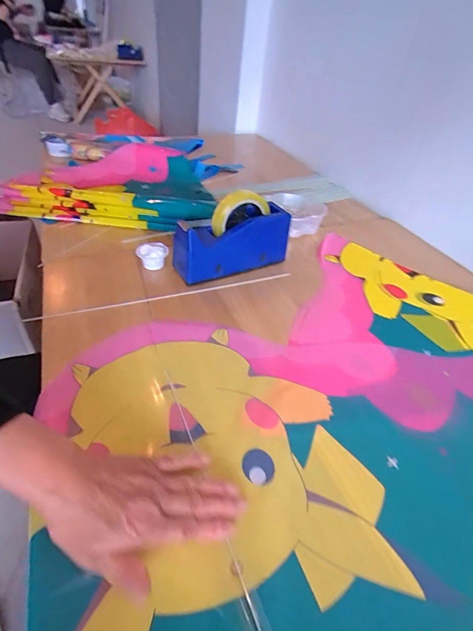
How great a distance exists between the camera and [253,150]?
1364 millimetres

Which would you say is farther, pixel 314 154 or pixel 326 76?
pixel 314 154

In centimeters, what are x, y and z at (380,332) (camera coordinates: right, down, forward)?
(22.0, 2.5, 52.9)

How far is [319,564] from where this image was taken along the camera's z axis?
29.6 cm

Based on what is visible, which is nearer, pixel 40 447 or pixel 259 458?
pixel 40 447

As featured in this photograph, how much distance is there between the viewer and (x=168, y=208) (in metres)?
0.707

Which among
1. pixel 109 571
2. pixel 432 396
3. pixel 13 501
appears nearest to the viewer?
pixel 109 571

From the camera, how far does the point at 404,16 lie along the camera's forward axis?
1.934 feet

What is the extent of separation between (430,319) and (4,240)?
3.205 ft

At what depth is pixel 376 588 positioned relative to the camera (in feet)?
0.941

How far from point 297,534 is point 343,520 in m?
0.047

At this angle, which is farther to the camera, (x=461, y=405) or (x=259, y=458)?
(x=461, y=405)

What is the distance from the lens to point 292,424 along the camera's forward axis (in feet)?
1.297

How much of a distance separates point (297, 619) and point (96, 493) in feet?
0.601

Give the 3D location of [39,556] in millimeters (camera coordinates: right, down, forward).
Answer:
(-164, 200, 286)

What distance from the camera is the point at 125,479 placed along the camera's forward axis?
296 mm

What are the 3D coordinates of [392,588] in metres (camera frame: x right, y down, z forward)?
(0.130, 0.227, 0.287)

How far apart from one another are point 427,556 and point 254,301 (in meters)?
0.379

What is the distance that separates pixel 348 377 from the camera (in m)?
0.458

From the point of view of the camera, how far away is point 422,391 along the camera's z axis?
0.453 m

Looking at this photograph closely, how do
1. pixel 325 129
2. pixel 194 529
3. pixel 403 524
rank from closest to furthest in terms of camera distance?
1. pixel 194 529
2. pixel 403 524
3. pixel 325 129

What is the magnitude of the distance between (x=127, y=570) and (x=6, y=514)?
0.673 meters

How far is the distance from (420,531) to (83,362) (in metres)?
0.409
